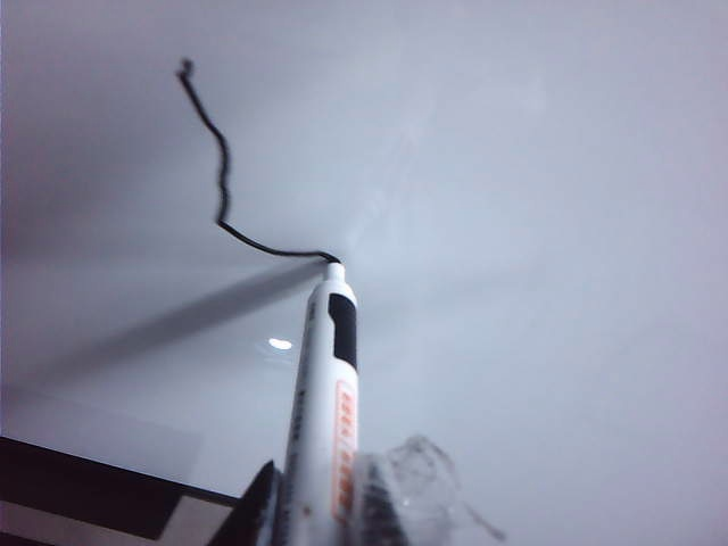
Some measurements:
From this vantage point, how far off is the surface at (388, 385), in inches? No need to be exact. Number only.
9

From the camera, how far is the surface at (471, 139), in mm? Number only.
144

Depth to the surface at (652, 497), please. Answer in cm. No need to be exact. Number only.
27

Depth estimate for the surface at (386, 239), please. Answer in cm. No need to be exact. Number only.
17

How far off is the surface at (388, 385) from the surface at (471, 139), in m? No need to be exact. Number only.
0.12

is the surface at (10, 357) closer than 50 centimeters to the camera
yes

